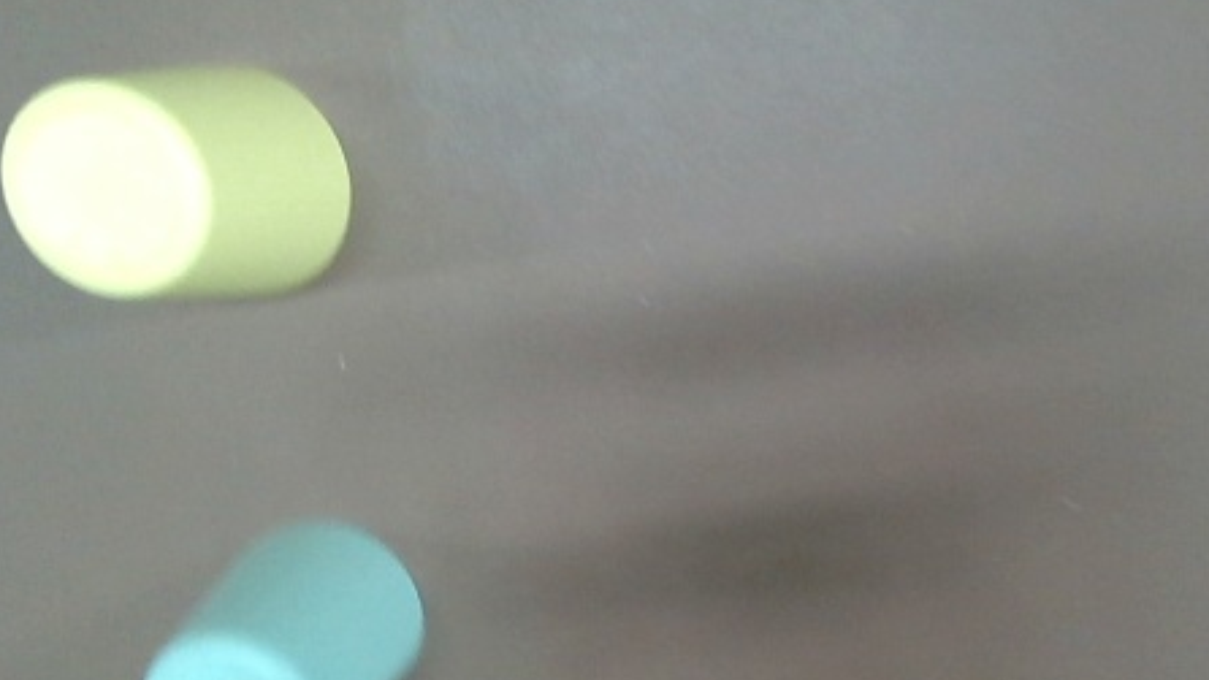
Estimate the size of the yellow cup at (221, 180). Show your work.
Actual size ≈ 10.0 cm
Endpoints: (4, 186), (348, 178)
Apparent size = √((348 - 4)² + (186 - 178)²) = 344 px
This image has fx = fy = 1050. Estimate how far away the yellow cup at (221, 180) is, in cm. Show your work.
Distance = focal length · actual size / apparent size = 1050 · 10.0 / 344 = 30.5 cm
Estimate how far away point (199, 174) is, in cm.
28.0
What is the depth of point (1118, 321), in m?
0.369
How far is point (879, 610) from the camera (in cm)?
40.2
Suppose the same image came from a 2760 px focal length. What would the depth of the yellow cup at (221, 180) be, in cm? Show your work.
Distance = focal length · actual size / apparent size = 2760 · 10.0 / 344 = 80.2 cm
